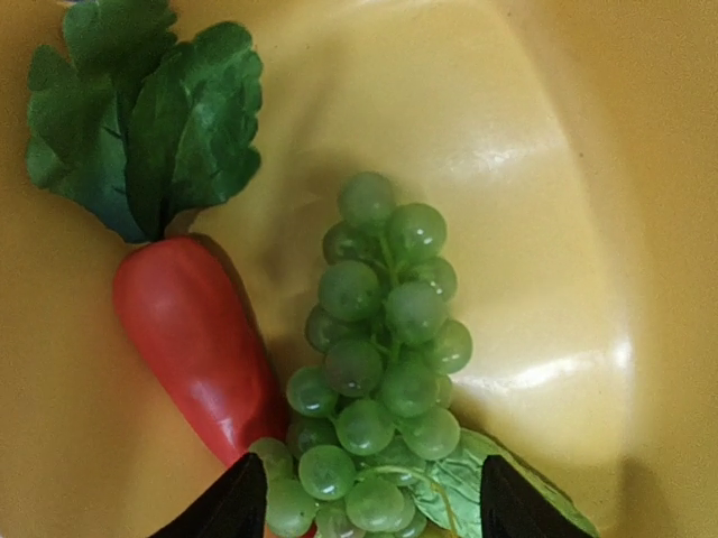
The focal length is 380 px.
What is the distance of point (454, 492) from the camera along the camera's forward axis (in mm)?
116

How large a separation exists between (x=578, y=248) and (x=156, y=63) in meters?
0.162

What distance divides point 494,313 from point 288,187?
8.9 cm

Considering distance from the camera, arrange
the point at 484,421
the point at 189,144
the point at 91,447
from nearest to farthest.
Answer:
1. the point at 91,447
2. the point at 189,144
3. the point at 484,421

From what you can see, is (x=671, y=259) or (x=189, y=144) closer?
(x=671, y=259)

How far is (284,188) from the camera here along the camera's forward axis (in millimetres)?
135

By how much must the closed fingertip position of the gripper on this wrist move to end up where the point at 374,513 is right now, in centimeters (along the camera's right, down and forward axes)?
(0.1, 1.9, 0.9)

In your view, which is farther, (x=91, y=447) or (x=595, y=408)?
(x=595, y=408)

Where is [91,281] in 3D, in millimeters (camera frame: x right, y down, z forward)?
(-101, 0, 112)

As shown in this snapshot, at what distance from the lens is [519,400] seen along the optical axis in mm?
142

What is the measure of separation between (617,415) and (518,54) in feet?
0.507

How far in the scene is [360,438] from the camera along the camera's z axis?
106 mm

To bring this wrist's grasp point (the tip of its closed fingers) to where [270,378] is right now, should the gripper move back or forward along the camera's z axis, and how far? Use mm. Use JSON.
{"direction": "forward", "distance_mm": 47}

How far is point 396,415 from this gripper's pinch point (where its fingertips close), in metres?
0.022

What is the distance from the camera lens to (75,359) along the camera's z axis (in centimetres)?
10.0

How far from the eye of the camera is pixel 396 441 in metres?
0.112

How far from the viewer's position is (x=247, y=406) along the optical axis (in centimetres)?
12.8

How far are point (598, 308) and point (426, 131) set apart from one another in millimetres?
93

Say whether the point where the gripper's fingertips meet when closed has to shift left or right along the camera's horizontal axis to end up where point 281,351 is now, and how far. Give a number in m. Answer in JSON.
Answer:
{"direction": "left", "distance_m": 0.037}

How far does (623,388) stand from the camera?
133 millimetres

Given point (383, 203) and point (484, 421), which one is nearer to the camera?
point (383, 203)

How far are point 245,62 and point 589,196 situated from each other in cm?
13.6

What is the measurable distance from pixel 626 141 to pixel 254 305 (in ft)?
0.498

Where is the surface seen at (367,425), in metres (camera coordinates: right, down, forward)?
(0.000, 0.043, 0.107)

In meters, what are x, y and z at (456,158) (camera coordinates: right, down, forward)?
(0.030, -0.042, 0.123)

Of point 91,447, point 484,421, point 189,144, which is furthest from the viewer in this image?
point 484,421

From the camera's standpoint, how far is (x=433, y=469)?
12.0 cm
